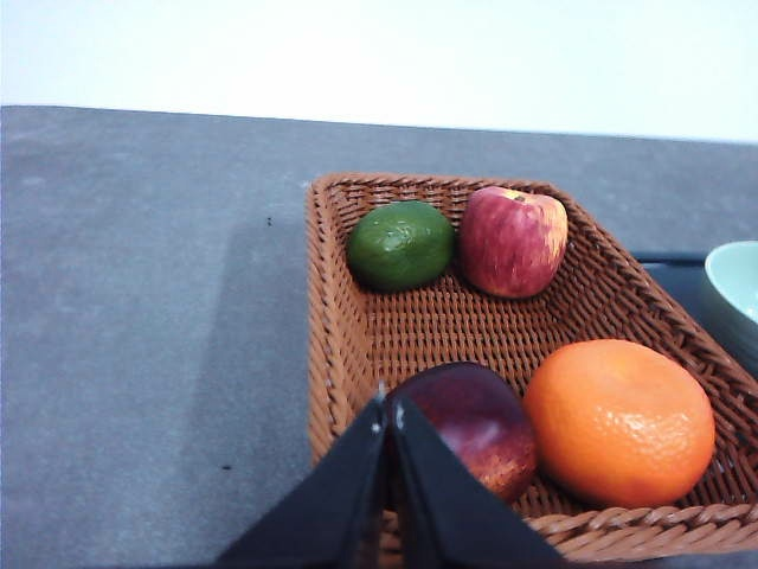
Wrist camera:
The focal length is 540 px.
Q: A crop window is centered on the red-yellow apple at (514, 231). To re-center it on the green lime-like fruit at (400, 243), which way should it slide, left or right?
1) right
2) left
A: 2) left
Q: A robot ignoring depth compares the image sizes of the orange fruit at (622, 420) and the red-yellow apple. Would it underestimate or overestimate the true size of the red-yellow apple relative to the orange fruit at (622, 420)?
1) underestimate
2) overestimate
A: 1) underestimate
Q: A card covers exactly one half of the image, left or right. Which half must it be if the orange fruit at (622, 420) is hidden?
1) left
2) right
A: 2) right
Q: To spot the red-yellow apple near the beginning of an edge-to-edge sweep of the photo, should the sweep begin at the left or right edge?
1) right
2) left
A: 1) right
